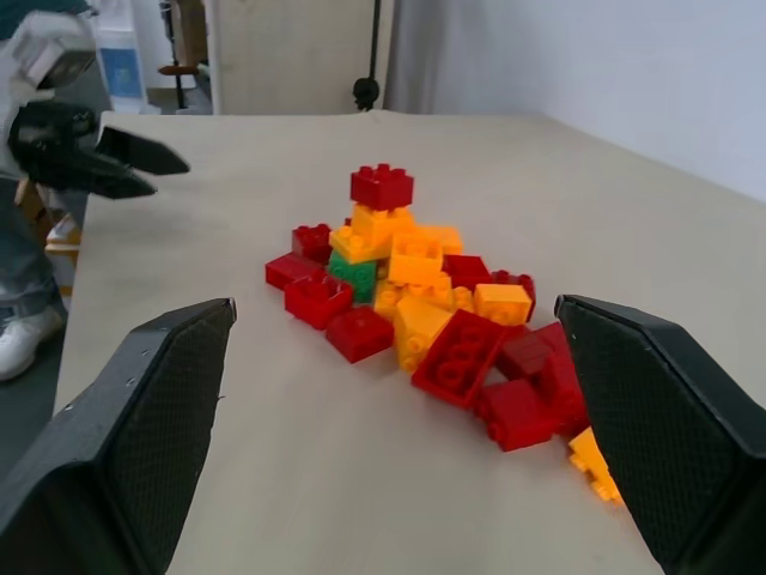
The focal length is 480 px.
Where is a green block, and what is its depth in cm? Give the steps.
Location: (360, 274)
Edges: (330, 272), (375, 284)
Span in pixels = sqrt((375 - 330)^2 + (284 - 272)^2) = 47 px
Physical span: about 3.1 cm
Distance = focal length * physical span / span in pixels = 480 * 3.1 / 47 = 31.7 cm
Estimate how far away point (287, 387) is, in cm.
25.3
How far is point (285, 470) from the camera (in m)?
0.209
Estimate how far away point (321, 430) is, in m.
0.231
